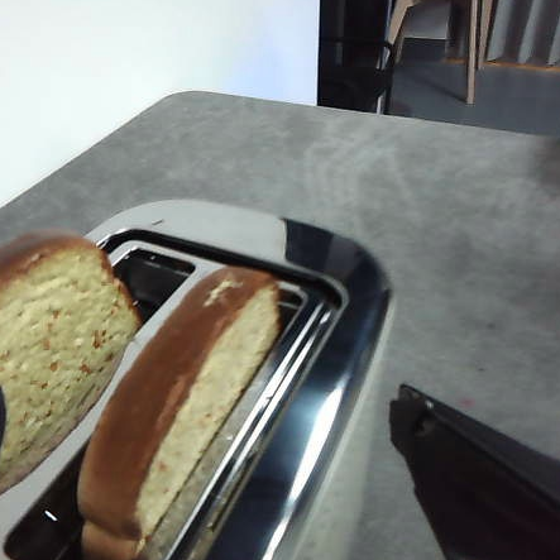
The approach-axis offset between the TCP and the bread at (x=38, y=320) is 7.8 cm.
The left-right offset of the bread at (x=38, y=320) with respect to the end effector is 5.9 cm to the left.
